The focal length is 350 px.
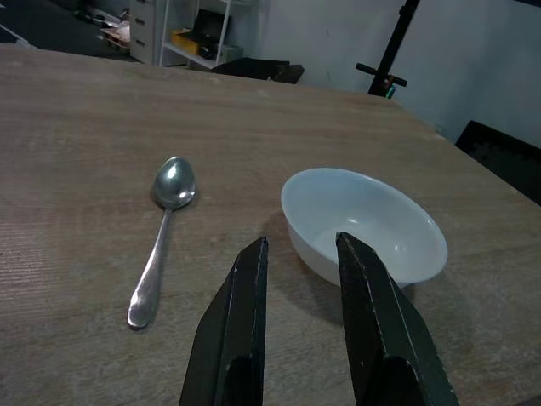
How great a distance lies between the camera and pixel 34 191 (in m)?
0.282

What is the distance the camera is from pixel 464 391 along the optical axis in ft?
0.738

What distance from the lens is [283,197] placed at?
281 millimetres

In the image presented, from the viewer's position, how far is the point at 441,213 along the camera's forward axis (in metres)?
0.421

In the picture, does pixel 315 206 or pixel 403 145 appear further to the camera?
pixel 403 145

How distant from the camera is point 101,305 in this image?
0.213 m

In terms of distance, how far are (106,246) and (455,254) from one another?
0.319 metres

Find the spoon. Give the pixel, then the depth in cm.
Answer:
[162, 229], 27.7 cm

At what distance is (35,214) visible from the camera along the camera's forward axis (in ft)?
0.855

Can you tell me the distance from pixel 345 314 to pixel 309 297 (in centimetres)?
17.2

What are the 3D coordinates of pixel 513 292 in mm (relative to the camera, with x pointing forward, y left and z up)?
(325, -226, -83)

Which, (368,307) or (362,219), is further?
(362,219)

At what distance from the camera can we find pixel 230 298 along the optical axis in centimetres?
8.0

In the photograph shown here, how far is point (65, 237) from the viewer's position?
0.250 m

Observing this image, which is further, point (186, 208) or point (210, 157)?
point (210, 157)

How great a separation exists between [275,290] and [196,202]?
114 millimetres

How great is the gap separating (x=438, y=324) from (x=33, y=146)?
1.251 ft

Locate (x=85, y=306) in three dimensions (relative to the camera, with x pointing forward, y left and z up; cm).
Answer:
(21.0, 10.9, -6.1)
